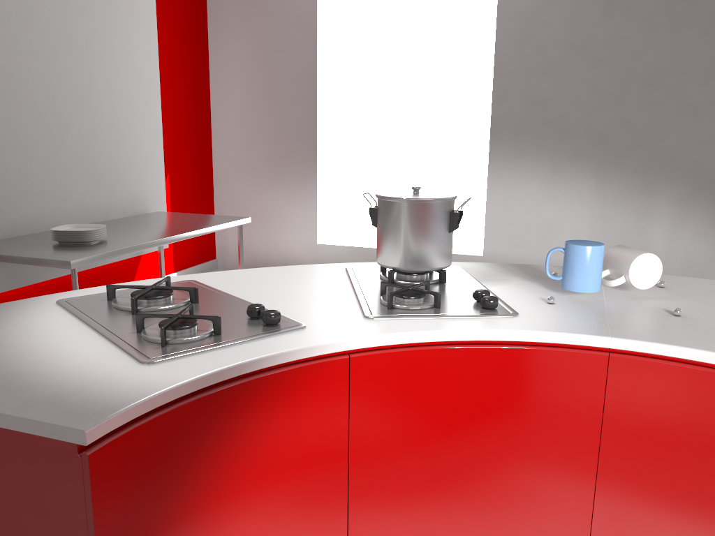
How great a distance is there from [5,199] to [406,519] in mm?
2863

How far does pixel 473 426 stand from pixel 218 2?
16.1ft

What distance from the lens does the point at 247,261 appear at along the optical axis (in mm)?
5546

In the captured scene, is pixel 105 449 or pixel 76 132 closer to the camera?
pixel 105 449

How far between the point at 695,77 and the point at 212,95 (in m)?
3.71

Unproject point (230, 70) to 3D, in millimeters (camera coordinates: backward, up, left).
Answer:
(-5235, 1668, 1071)

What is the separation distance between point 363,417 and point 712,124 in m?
4.07

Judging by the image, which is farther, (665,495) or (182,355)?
(665,495)

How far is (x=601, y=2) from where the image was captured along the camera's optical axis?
4230 millimetres

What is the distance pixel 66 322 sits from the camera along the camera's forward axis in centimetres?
111

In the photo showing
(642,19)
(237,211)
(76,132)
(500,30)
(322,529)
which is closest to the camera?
(322,529)

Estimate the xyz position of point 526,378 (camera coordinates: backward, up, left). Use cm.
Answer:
(-112, -20, -30)

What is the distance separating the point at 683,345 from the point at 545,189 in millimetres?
3717

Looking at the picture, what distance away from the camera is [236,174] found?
5.41 meters

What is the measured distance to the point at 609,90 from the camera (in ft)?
14.2

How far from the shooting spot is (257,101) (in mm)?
5210

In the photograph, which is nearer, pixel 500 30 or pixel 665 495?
pixel 665 495

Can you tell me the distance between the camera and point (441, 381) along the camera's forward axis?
112 cm

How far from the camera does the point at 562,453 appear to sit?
1.13 metres

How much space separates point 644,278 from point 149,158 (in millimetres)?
3592

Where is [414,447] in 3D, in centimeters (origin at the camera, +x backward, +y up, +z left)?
(-113, -33, -10)

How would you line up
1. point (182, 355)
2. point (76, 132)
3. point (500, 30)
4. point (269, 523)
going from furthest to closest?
point (500, 30)
point (76, 132)
point (269, 523)
point (182, 355)

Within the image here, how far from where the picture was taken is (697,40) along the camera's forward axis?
4088 mm
